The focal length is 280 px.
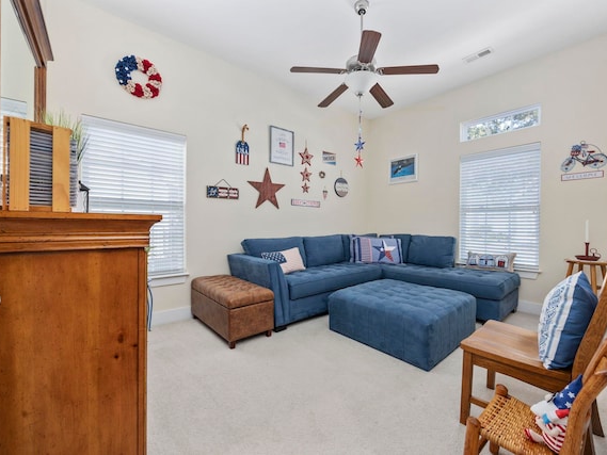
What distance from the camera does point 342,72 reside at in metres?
2.55

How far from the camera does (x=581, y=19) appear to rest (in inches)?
103

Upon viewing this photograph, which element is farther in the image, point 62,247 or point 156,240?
point 156,240

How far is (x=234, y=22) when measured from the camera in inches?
109

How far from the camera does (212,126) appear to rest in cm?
338

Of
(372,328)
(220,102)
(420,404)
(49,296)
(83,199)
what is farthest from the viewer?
(220,102)

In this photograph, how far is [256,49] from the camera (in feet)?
10.5

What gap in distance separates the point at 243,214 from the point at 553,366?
316 cm

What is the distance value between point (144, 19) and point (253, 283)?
9.32ft

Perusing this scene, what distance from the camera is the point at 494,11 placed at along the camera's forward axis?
2516 millimetres

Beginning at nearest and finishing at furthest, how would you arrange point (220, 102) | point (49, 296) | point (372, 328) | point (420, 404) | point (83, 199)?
point (49, 296) < point (83, 199) < point (420, 404) < point (372, 328) < point (220, 102)

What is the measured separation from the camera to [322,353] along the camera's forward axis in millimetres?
2359

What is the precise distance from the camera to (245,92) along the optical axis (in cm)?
364

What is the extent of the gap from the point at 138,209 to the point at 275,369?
6.96 feet

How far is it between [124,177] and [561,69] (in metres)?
4.89

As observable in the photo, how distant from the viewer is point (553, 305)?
1242mm

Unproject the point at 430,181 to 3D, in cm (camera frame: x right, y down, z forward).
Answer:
(198, -71, 432)

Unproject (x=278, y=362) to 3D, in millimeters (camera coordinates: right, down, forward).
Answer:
(-191, 1068, 2217)

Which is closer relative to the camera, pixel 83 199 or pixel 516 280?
pixel 83 199

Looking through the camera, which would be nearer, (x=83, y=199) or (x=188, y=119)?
(x=83, y=199)

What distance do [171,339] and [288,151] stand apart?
9.12 ft

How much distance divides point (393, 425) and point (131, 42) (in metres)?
3.90

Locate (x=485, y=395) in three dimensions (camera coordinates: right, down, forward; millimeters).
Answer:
(1177, 1086, 1788)
